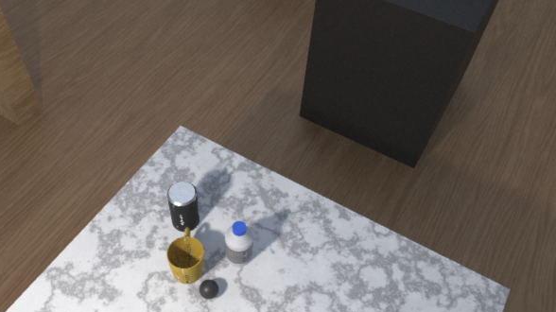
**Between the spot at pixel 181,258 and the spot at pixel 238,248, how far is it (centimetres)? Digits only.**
15.7

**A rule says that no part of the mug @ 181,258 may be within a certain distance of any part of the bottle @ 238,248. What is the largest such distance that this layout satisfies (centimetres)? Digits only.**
5.1

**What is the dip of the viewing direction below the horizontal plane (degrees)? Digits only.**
51

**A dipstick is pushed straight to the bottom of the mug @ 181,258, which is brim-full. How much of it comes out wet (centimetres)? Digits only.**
8.1

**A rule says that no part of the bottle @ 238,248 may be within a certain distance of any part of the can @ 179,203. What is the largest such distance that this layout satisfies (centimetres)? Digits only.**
9.2

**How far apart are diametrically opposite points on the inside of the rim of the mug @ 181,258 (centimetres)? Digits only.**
7.5

